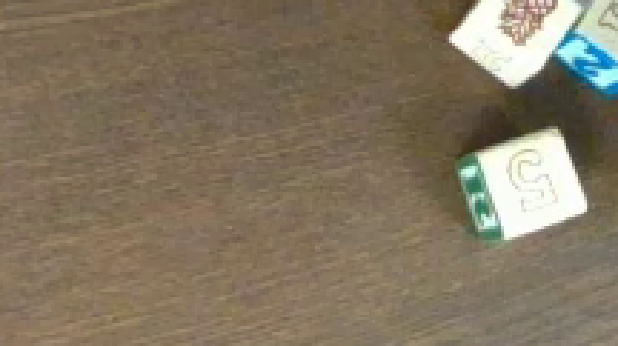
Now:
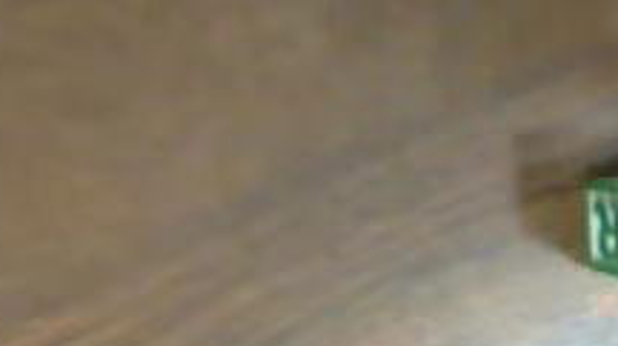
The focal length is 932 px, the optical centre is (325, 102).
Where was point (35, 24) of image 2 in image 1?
[333, 126]
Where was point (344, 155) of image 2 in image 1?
[570, 260]
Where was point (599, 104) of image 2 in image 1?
out of view
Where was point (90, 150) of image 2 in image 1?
[365, 230]
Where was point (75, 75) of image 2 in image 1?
[359, 169]
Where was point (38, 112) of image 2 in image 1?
[328, 195]
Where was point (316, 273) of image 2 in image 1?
out of view
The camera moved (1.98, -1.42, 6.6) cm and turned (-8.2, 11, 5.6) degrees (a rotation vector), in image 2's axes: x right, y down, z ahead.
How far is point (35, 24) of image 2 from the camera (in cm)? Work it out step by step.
Same point in image 1: (333, 126)
Lens distortion: small
Without the rotation = (333, 126) rotated by (8.2, -11, -5.6) degrees = (147, -1)
Disparity in x = 147 - 35 = 112 px
Pixels from centre = 147 - 325 = -178 px
Depth = (focal length × move right - pixels from centre × move ahead) / disparity = (932 × 1.98 - (-178) × 6.6) / 112 = (1845.36 - (-1174.8)) / 112 = 3020.16 / 112 = 27.0 cm
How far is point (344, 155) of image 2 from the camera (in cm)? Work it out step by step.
Same point in image 1: (570, 260)
Lens distortion: small
Without the rotation = (570, 260) rotated by (8.2, -11, -5.6) degrees = (391, 107)
Disparity in y = 107 - 155 = -48 px
Pixels from centre = 107 - 102 = 5 px
Depth = (focal length × move down - pixels from centre × move ahead) / disparity = (932 × (-1.42) - 5 × 6.6) / (-48) = (-1323.44 - 33) / (-48) = -1356.44 / (-48) = 28.3 cm
